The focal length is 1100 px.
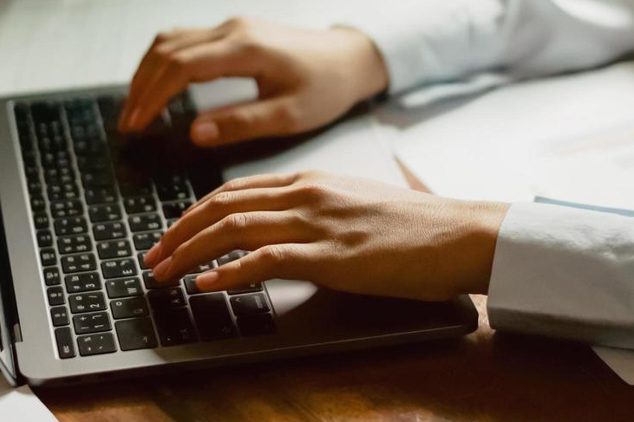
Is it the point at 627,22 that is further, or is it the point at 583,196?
the point at 627,22

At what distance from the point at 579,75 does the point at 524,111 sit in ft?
0.30

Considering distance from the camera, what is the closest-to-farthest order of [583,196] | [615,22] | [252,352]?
1. [252,352]
2. [583,196]
3. [615,22]

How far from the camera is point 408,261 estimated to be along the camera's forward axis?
70cm

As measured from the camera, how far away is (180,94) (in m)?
0.94

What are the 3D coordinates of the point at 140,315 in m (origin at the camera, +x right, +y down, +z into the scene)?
(-0.11, 0.07, 0.70)

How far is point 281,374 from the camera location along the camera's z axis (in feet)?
2.22

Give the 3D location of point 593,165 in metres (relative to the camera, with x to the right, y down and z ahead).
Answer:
(0.22, -0.04, 0.86)

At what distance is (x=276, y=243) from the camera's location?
2.38 feet

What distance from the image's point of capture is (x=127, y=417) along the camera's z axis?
0.65 meters

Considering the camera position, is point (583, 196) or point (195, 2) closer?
point (583, 196)

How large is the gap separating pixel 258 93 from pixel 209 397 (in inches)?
13.6

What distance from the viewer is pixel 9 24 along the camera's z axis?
3.50 ft

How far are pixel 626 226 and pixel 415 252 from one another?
142 millimetres

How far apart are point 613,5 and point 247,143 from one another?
0.38m

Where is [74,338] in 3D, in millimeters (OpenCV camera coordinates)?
(-150, 78, 685)

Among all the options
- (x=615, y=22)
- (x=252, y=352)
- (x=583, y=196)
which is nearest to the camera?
(x=252, y=352)

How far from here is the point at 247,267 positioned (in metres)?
0.70

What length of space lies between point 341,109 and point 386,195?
186 millimetres

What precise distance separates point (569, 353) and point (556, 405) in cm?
5

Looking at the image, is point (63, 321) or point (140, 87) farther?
point (140, 87)

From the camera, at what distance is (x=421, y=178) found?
0.85m

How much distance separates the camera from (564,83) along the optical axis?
0.99m
